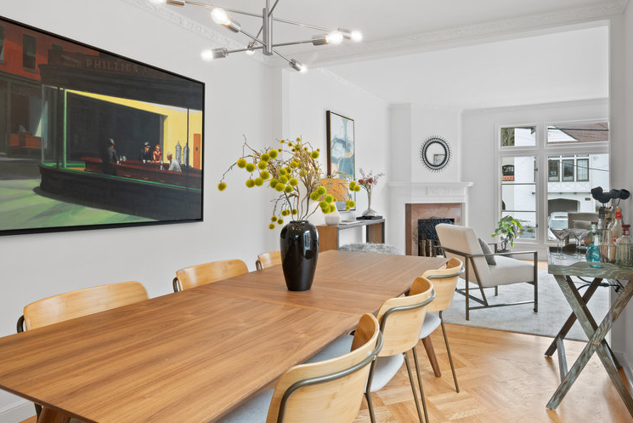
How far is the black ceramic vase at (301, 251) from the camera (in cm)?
184.1
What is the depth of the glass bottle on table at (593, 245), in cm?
230.9
